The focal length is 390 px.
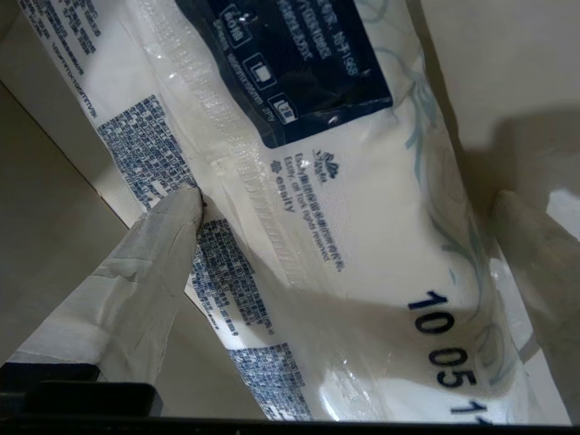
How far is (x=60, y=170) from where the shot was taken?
17.5cm

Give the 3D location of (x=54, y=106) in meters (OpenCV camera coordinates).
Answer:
(-0.097, -0.046, 0.168)

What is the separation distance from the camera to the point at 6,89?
168 mm

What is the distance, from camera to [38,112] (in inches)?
6.74

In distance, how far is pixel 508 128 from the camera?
13.4cm

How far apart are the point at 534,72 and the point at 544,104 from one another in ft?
0.036

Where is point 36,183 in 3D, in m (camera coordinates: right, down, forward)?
(-0.103, -0.014, 0.166)

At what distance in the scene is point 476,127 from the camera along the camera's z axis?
13.7 cm

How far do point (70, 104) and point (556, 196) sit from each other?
19.3 cm

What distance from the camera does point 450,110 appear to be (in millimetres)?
136

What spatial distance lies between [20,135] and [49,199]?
1.11 inches

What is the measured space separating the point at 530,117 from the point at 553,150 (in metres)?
0.015

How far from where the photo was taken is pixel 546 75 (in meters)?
0.125

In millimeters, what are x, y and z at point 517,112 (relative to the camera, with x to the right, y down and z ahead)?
(79, -36, 131)

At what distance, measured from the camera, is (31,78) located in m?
0.163

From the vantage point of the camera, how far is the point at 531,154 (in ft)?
0.442
